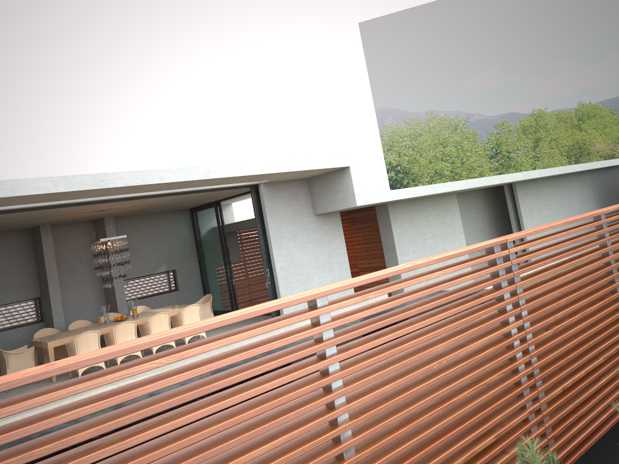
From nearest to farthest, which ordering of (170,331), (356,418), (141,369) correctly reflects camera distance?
(141,369)
(170,331)
(356,418)

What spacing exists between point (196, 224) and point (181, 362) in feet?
22.1

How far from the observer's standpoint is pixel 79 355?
7.31 ft

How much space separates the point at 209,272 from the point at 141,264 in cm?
197

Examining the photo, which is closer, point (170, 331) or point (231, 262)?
point (170, 331)

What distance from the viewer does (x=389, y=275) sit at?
3.27 m

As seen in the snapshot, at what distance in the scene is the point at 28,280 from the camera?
13875 millimetres

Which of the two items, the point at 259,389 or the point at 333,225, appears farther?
the point at 333,225

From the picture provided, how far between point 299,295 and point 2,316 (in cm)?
1307

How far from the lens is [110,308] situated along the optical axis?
1485cm

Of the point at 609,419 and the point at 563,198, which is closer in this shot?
the point at 609,419

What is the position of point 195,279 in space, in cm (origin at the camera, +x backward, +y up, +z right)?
(-1680, -141, -341)

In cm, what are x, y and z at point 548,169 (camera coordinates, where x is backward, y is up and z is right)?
(-1865, 209, 803)

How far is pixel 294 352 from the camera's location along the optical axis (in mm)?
2813

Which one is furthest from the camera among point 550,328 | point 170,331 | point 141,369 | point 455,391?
point 550,328

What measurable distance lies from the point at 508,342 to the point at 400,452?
1.29 m

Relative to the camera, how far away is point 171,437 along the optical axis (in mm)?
2422

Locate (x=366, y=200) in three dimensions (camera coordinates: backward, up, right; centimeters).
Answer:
(-1279, 72, 132)

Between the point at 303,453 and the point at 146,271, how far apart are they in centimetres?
1387

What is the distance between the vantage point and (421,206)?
16.5m

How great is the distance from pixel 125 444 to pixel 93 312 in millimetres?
13612

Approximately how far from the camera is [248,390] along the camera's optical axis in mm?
2598

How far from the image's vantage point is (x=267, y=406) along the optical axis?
8.65 feet
